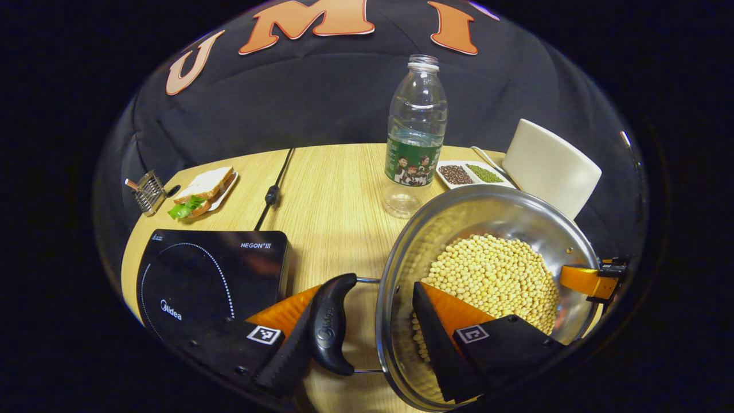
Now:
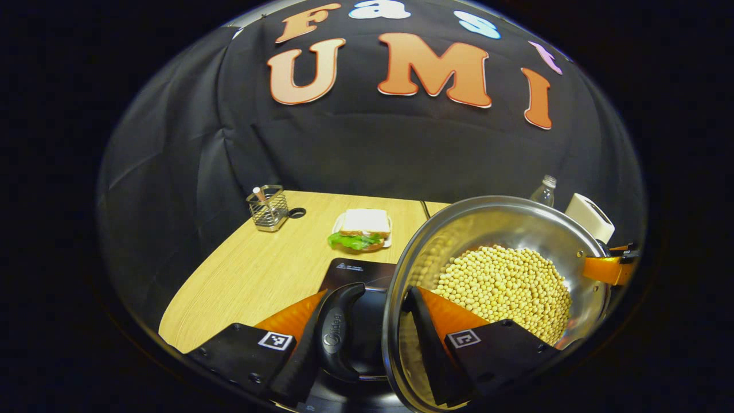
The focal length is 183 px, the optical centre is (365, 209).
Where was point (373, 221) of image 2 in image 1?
[209, 186]
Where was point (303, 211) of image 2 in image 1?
[179, 188]
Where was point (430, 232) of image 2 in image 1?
moved
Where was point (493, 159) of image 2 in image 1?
[386, 87]
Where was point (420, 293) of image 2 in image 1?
on the gripper
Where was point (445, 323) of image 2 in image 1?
on the gripper
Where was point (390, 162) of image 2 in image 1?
[256, 117]
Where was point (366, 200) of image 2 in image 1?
[238, 165]
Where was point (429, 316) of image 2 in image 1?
on the gripper
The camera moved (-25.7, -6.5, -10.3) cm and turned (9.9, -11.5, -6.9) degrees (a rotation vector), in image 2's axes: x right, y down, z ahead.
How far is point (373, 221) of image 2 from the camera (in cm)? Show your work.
Match in image 1: (209, 186)
Lens distortion: too large to triangulate
Estimated depth: about 42.1 cm
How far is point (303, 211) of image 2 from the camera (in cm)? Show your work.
Match in image 1: (179, 188)
Lens distortion: too large to triangulate
Estimated depth: about 52.2 cm
